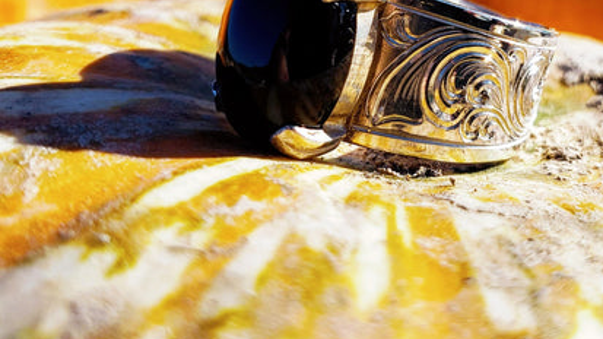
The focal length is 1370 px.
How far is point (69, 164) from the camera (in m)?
0.103
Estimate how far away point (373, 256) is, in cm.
9.9
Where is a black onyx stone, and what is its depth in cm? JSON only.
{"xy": [283, 41], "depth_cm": 10.8}
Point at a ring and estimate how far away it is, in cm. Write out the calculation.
Pixel: (371, 62)
Edge pixels: (219, 29), (538, 97)
Span in pixels = √((538 - 219)² + (97 - 29)²) = 326 px
Real span ≈ 2.7 cm
Distance from the camera = focal length · real span / span in pixels = 1370 · 2.7 / 326 = 11.3 cm
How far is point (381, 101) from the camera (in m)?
0.117
